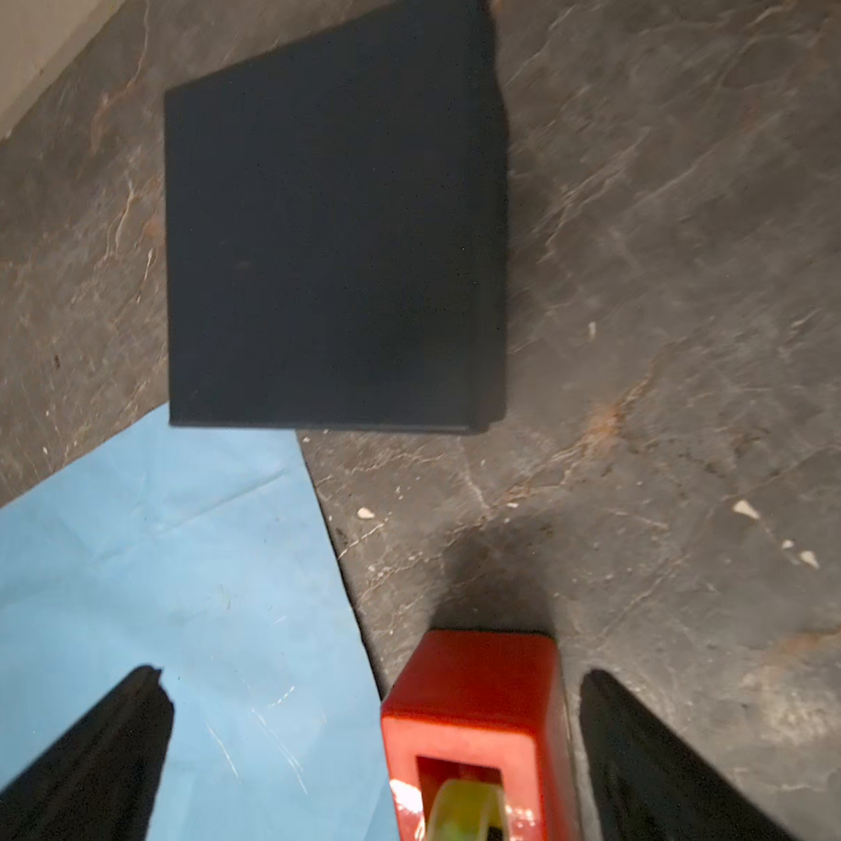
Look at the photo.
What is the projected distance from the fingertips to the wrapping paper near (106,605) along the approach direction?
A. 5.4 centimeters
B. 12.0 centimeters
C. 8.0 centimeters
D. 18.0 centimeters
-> D.
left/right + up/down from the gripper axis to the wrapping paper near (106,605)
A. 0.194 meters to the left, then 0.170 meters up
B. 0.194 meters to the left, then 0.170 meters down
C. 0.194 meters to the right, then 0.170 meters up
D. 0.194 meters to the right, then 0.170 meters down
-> B.
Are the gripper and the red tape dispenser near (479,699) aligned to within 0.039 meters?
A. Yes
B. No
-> B.
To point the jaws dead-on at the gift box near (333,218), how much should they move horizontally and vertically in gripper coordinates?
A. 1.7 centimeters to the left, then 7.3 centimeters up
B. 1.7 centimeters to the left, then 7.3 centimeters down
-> A.
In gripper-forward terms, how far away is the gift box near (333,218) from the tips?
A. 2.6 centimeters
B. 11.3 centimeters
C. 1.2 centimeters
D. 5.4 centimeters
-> B.
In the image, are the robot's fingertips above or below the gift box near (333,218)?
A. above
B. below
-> B.
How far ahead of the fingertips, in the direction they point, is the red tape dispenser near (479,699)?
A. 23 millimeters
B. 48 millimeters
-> B.
